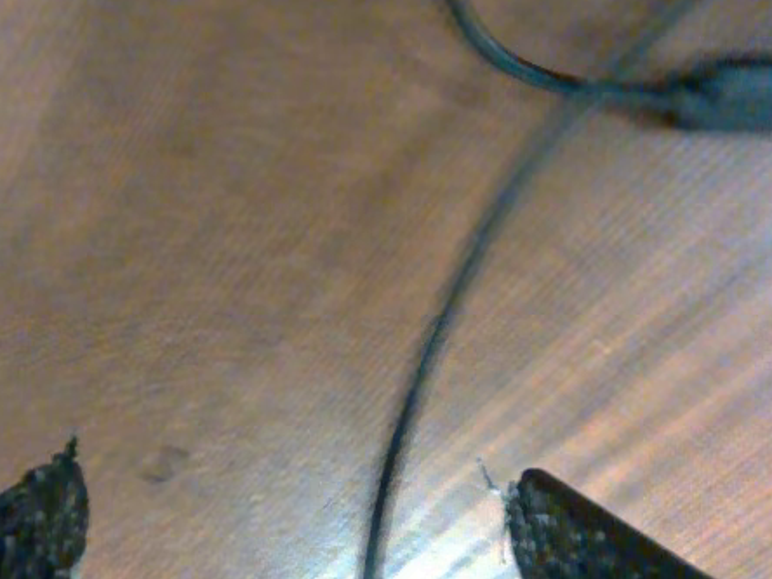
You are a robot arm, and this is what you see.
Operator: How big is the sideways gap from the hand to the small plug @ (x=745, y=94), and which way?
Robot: Right 80 millimeters
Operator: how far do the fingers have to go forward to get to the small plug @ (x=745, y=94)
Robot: 38 millimeters
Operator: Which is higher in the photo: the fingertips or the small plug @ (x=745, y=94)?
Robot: The small plug @ (x=745, y=94)
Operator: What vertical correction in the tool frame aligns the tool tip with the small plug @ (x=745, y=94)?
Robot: Up 60 millimeters
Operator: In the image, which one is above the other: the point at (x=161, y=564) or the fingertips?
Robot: The fingertips
